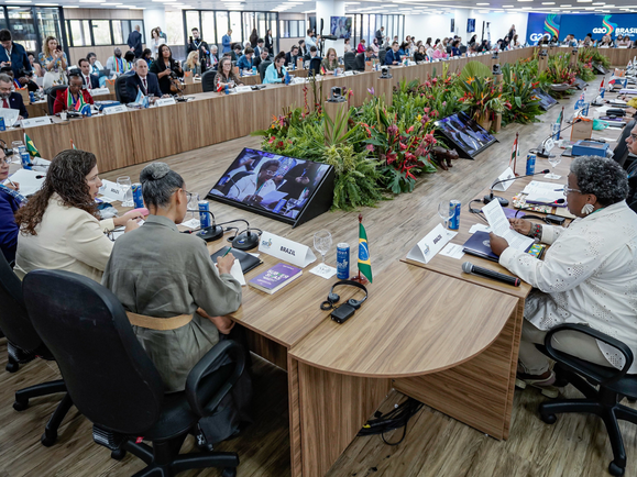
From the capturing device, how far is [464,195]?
163 inches

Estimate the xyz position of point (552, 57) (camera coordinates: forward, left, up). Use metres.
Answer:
(9.43, -4.35, 3.37)

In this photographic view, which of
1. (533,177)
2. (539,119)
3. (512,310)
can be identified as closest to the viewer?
(512,310)

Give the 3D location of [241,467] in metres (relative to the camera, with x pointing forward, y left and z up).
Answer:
(2.04, 0.32, -0.96)

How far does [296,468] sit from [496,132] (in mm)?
5338

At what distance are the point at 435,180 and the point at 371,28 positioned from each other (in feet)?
95.7

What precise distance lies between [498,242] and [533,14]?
39.4 m

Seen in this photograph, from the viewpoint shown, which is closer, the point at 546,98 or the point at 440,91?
the point at 440,91

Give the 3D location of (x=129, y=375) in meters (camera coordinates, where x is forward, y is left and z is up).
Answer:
(1.41, 0.55, -0.40)

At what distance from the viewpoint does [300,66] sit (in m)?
11.7

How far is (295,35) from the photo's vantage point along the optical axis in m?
26.3

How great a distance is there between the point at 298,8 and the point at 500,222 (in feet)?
70.8

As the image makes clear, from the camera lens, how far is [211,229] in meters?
2.57

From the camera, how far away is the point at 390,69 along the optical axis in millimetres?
10326

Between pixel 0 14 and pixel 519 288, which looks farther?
pixel 0 14

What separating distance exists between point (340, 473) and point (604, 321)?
4.00ft

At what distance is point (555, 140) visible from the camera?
4478mm

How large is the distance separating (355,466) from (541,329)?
97 cm

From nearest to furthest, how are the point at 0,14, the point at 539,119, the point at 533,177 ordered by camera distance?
the point at 533,177 < the point at 539,119 < the point at 0,14

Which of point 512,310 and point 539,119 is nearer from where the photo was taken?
point 512,310

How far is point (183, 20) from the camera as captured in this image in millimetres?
19611

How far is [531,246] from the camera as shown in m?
2.41

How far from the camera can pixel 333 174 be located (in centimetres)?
355
